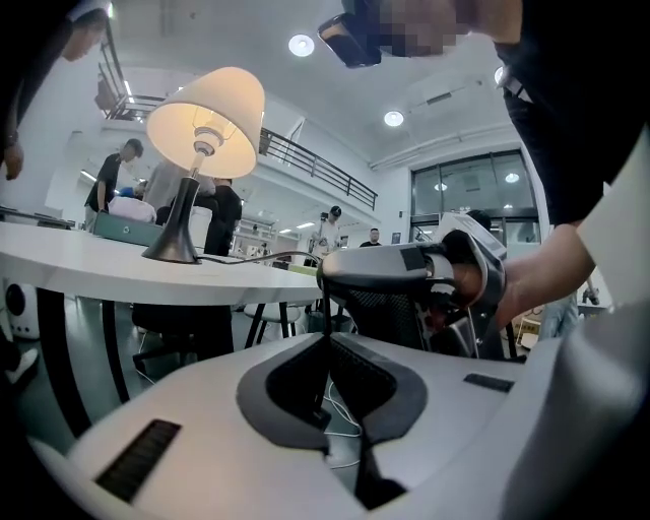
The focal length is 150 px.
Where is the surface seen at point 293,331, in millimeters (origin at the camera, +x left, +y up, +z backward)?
(276, -623, -1260)

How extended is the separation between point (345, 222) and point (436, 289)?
4.974 m

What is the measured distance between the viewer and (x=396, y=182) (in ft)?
14.195

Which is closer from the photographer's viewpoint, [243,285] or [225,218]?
[243,285]

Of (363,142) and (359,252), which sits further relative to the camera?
(363,142)

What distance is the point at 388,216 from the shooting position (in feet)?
14.689

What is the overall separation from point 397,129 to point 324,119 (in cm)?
206.6

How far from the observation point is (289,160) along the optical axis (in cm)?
324.1

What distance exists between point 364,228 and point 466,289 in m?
5.139

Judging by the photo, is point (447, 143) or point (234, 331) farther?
point (447, 143)

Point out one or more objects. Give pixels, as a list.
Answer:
- lamp (209, 117)
- white table (91, 266)

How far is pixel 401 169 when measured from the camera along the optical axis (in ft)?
13.748

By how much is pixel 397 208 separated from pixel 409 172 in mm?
1306

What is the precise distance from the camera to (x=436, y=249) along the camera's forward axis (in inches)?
4.34

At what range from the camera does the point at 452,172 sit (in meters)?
3.188

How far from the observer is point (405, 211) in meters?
4.057

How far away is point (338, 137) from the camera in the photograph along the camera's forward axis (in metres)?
3.959

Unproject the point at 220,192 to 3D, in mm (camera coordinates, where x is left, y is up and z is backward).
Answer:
(899, 593, -1122)
